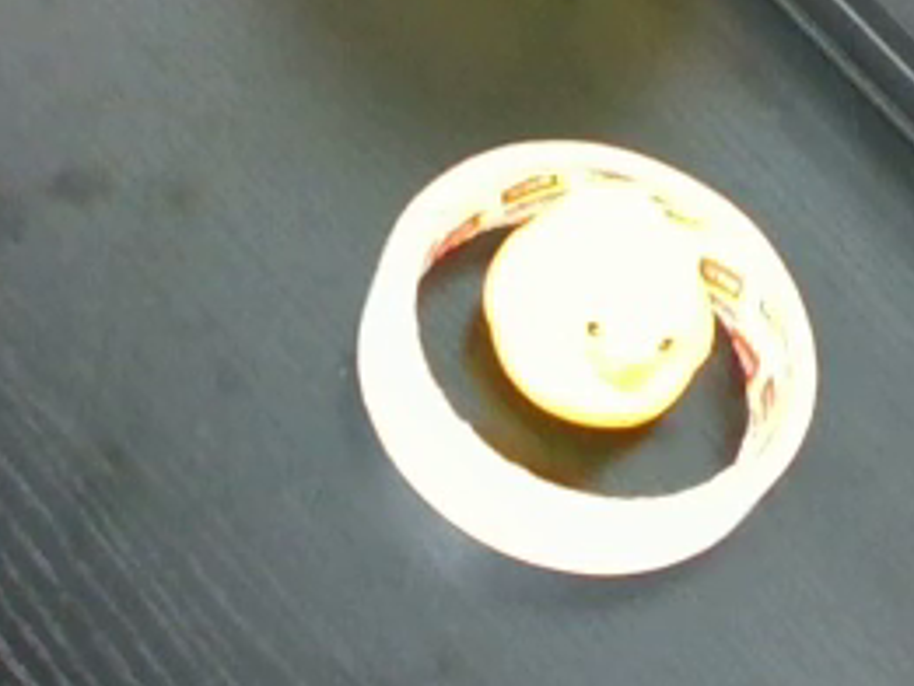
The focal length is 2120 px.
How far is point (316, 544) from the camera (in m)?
0.416
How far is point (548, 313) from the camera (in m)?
0.431
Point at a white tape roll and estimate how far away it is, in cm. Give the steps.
Position in the image: (541, 523)
Edges: (383, 258), (790, 461)
Size in pixels = √((790 − 383)² + (461 − 258)²) = 455 px
Real size ≈ 9.3 cm
Distance = focal length × real size ÷ size in pixels = 2120 × 9.3 ÷ 455 = 43.3 cm
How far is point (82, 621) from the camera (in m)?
0.395
